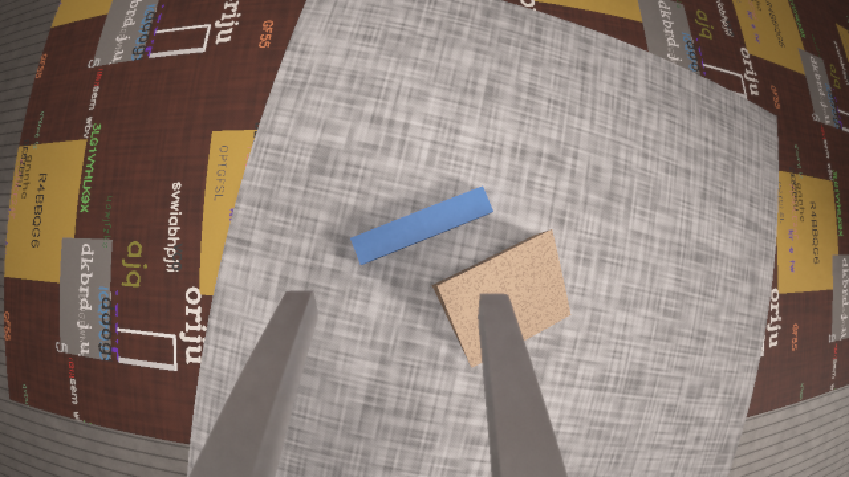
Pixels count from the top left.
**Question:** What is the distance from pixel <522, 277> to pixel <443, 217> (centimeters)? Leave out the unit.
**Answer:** 5.8

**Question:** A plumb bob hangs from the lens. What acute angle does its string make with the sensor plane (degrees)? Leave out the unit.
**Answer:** 83

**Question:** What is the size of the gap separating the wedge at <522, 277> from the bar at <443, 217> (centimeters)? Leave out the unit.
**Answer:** 2.4

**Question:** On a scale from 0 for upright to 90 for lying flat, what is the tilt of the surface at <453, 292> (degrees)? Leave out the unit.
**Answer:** 61

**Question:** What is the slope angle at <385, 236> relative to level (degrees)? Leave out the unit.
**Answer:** 0

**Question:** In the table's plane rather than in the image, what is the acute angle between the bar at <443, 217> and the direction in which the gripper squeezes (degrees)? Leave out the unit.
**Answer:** 23

